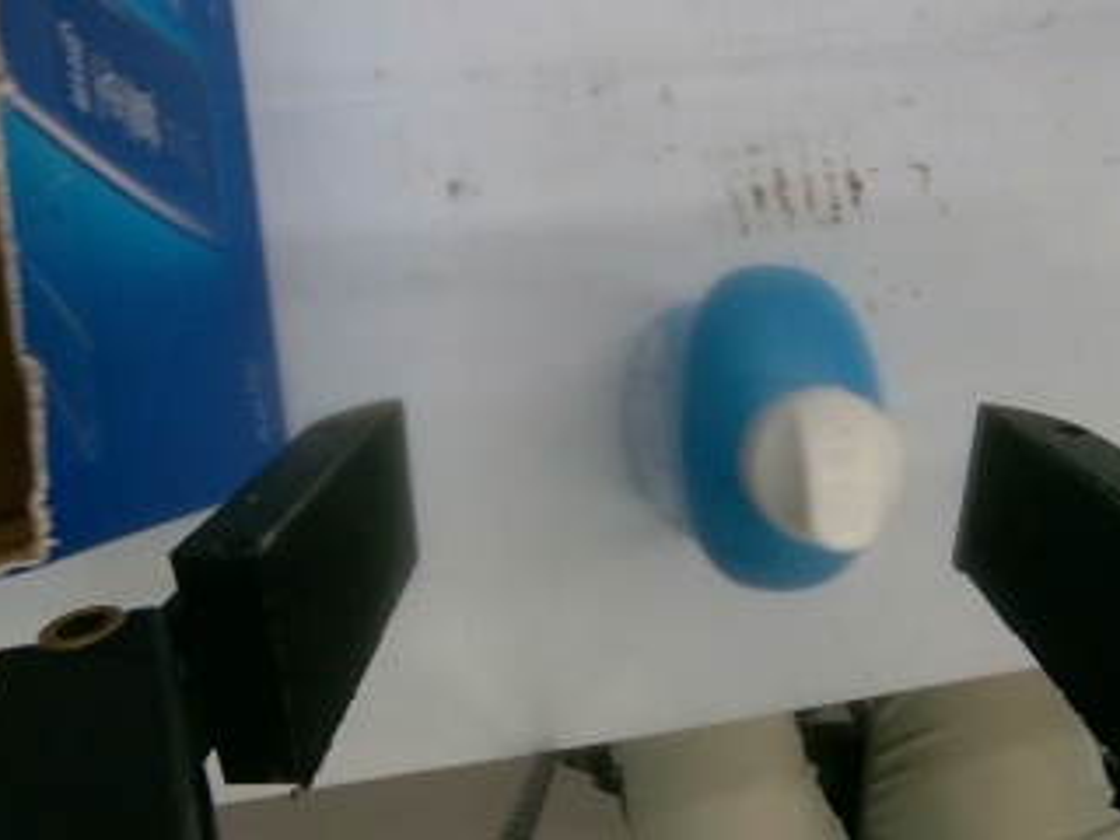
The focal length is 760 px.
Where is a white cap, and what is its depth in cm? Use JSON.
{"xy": [820, 453], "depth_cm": 15.1}
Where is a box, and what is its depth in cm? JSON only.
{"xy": [78, 411], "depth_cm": 18.7}
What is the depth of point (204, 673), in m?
0.07
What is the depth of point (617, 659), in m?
0.35
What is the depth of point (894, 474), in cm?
15.7
